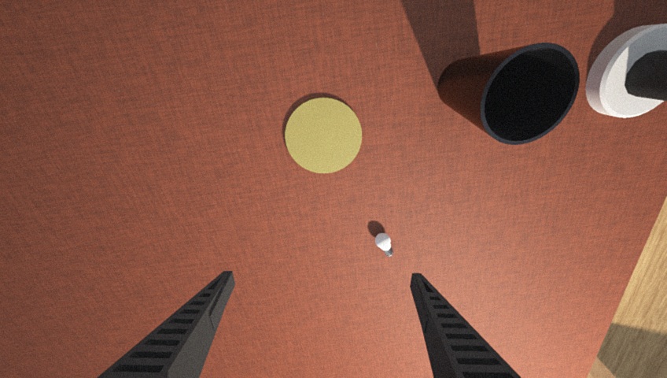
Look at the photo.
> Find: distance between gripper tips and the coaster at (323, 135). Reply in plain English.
Around 7.6 in, I'd say.
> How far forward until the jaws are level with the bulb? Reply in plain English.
Around 7.0 in forward.
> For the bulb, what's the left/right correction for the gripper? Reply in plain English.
For the bulb: 2.7 in to the right.
